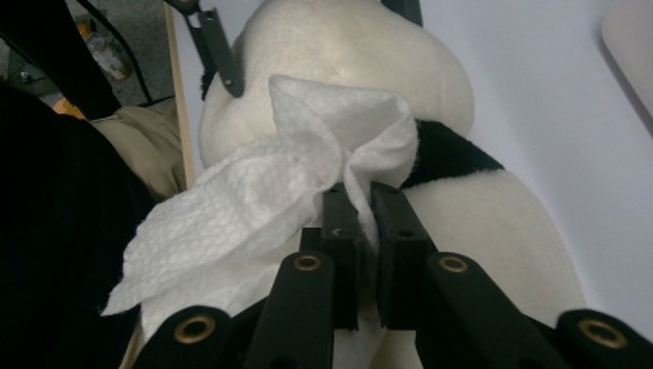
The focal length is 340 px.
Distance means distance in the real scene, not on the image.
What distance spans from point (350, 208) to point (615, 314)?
201 millimetres

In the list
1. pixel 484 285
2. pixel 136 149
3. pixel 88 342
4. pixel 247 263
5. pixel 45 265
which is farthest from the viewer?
pixel 136 149

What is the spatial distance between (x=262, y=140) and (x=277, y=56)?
1.73 inches

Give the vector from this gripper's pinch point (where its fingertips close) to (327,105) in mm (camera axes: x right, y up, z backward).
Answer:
(-8, 37, -7)

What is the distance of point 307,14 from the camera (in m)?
0.159

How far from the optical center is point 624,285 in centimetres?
19.7

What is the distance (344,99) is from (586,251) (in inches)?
7.54

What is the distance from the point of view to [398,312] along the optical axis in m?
0.079

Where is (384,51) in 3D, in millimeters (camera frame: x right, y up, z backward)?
(27, 63, -156)

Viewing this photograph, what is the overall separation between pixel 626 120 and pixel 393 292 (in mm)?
260

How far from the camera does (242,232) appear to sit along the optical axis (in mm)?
119

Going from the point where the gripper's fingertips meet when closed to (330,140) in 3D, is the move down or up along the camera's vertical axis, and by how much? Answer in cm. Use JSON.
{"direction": "up", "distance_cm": 2.4}

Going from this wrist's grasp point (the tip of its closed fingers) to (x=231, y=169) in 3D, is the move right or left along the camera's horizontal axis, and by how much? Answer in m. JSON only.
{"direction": "left", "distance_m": 0.046}

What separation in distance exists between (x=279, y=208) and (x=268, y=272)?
0.025m

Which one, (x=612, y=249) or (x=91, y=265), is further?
(x=91, y=265)

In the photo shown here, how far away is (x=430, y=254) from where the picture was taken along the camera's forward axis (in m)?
0.076

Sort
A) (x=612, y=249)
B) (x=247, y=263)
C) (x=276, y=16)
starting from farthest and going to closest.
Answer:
(x=612, y=249) → (x=276, y=16) → (x=247, y=263)

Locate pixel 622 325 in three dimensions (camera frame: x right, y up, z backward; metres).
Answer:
(0.049, -0.023, -0.055)

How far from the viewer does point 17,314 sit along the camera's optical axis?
0.230m

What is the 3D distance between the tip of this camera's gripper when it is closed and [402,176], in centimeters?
2.4

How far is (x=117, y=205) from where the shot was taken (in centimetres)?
31.4

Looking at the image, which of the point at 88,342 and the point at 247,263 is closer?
the point at 247,263

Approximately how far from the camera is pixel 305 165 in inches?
4.96

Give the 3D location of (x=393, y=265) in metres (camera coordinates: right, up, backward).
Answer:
(0.016, -0.018, -0.076)

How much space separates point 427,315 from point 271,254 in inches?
2.32

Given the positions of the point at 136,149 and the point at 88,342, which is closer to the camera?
the point at 88,342

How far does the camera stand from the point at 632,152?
225mm
